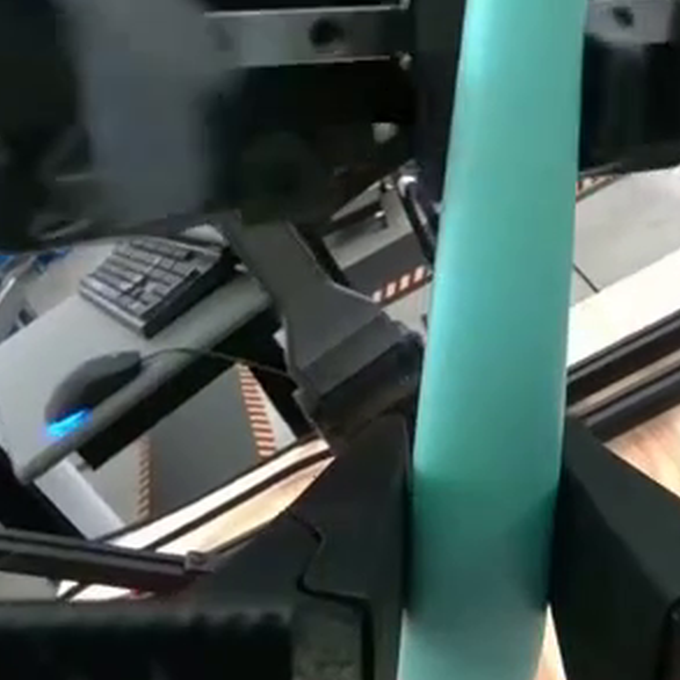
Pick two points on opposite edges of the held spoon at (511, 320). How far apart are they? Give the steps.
True size: about 1.5 cm
Edge pixels: (430, 315), (567, 325)
Apparent size = sqrt((567 - 430)^2 + (325 - 315)^2) = 137 px
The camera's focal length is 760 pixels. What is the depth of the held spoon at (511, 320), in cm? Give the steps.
Distance = focal length * true size / apparent size = 760 * 1.5 / 137 = 8.3 cm
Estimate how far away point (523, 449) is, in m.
0.085
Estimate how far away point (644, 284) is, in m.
0.663
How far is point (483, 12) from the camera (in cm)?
8.3
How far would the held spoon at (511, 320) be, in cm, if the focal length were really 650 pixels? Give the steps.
Distance = focal length * true size / apparent size = 650 * 1.5 / 137 = 7.1 cm
